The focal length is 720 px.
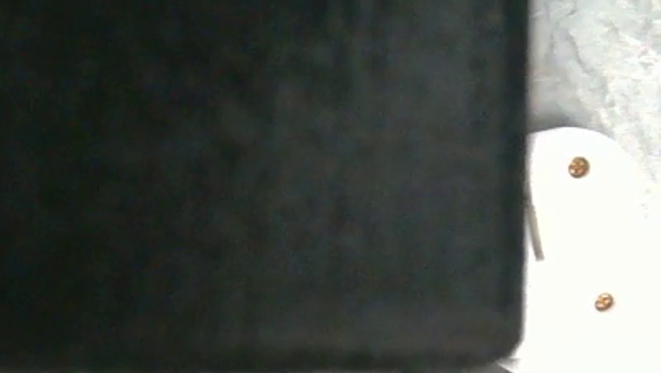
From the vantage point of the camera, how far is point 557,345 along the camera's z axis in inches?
7.54

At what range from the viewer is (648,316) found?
0.203 metres

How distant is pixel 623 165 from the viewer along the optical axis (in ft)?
0.609

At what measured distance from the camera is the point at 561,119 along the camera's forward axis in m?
0.200

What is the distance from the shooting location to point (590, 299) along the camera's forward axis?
0.619 feet

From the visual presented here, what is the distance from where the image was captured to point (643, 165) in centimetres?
20.0

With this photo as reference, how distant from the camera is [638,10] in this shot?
0.196 meters

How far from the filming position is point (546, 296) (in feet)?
0.623

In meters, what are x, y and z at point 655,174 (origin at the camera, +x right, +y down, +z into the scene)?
(0.087, -0.003, 0.200)

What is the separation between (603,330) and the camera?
18.9 cm

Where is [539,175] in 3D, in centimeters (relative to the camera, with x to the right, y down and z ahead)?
(5.3, -0.3, 18.7)

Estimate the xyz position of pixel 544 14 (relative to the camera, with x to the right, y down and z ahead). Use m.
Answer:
(0.057, -0.046, 0.198)
